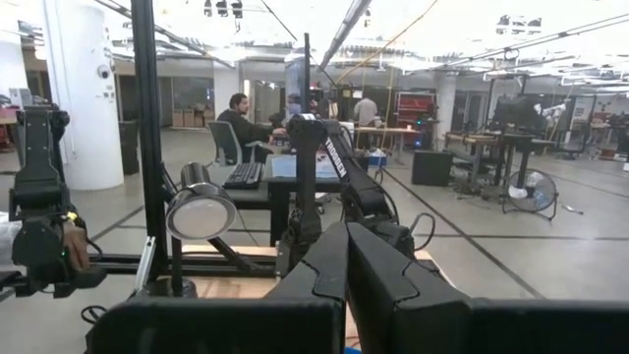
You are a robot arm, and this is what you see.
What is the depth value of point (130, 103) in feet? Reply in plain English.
Close to 15.4 feet.
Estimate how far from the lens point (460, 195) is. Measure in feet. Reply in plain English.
Roughly 15.0 feet from the viewpoint.
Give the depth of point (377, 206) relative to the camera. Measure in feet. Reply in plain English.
It's roughly 2.0 feet from the lens.
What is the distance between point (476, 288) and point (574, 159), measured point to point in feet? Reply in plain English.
That's roughly 12.6 feet.
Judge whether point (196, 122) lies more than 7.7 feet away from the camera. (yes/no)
yes
